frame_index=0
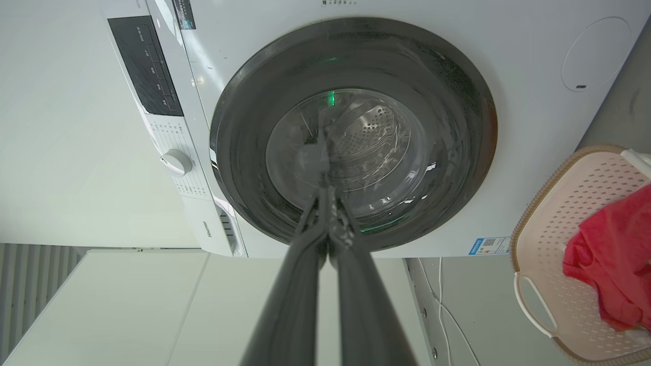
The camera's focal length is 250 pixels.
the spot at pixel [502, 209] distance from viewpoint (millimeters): 583
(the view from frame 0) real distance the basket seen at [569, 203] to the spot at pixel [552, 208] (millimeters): 28
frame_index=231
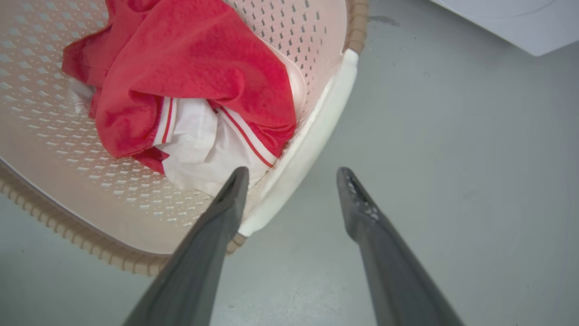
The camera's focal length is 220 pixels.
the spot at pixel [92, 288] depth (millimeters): 259
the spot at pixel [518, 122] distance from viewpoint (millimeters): 302
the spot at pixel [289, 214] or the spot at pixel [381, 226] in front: spot at pixel [381, 226]
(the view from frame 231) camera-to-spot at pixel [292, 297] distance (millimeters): 302
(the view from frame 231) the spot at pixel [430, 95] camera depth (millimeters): 304
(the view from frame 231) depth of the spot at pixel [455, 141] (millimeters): 305
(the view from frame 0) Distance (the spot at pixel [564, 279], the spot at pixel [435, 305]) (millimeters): 850
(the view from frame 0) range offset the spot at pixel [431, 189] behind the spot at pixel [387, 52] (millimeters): 168
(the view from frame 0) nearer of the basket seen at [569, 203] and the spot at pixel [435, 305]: basket seen at [569, 203]
